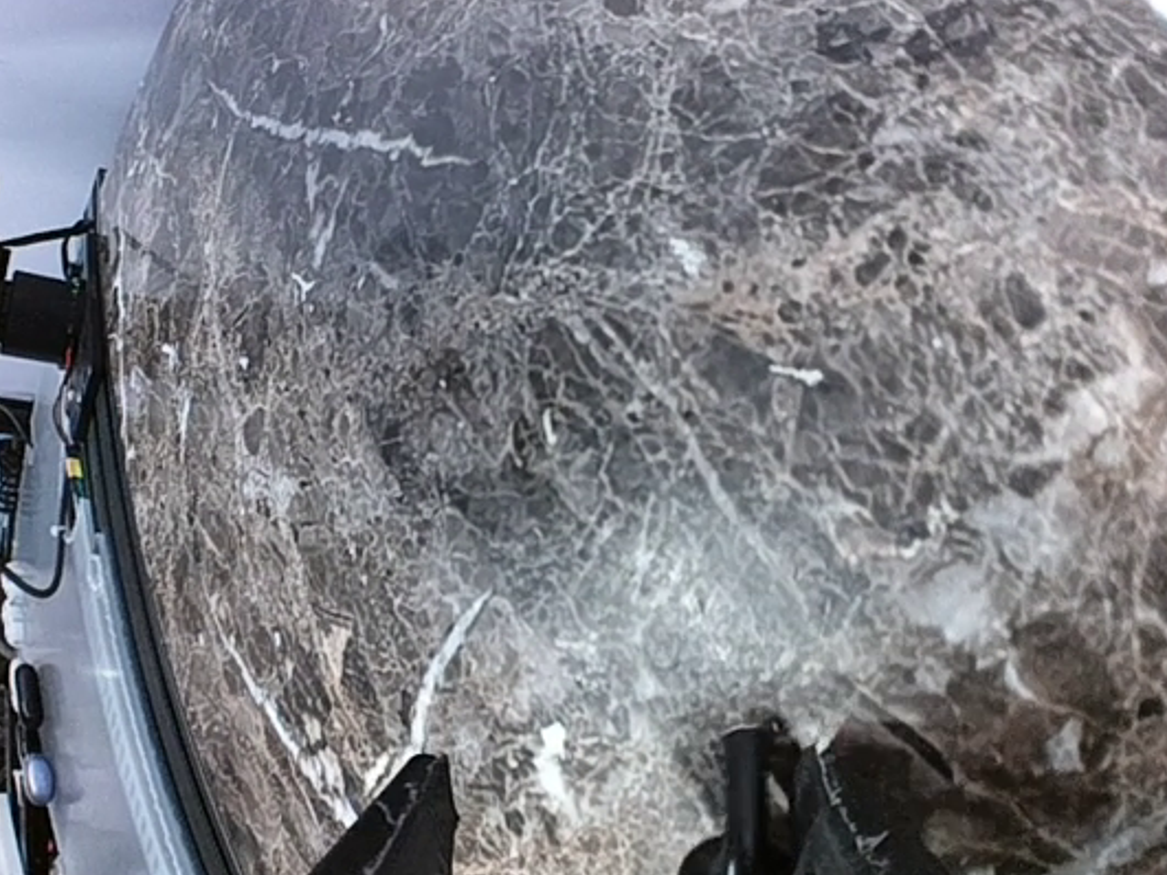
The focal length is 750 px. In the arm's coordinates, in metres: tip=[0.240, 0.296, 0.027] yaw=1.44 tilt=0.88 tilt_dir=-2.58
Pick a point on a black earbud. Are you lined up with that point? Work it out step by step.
Black earbud: pixel (737, 860)
Where the gripper would land if lowered vertically: (699, 762)
Error right in the picture ~ 0.012 m
Error up in the picture ~ -0.012 m
Picture right, in the arm's axes = (cos(yaw), sin(yaw)) = (cos(1.44), sin(1.44)) = (0.130, 0.991)
Picture up, in the arm's axes = (-sin(yaw), cos(yaw)) = (-0.991, 0.130)
Move = error right * picture right + error up * picture up = 0.012 * (0.130, 0.991) + (-0.012) * (-0.991, 0.130) = (0.013, 0.010) m
Goal = tip + move = (0.240, 0.296) + (0.013, 0.010) = (0.253, 0.306) m
Distance to move = sqrt(0.013**2 + 0.010**2) = 0.016 m
Lined up (within 0.02 m)? 0.016 < 0.02, so yes
